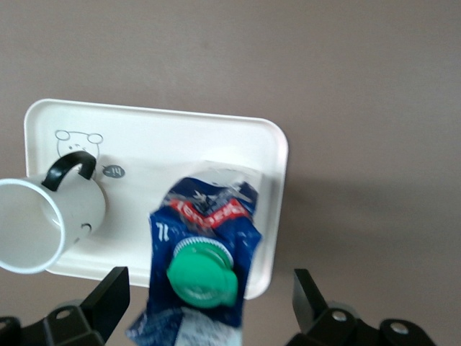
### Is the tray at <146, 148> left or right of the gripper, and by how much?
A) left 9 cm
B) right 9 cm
A

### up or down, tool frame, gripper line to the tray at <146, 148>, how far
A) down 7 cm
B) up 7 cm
B

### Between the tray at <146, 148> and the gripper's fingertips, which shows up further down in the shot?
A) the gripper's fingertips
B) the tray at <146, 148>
A

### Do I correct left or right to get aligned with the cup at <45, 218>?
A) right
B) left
B

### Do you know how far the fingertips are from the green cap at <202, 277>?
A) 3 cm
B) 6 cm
A

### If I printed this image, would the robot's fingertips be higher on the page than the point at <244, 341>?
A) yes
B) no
A

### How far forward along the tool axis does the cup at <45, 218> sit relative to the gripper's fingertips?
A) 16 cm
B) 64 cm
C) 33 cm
A

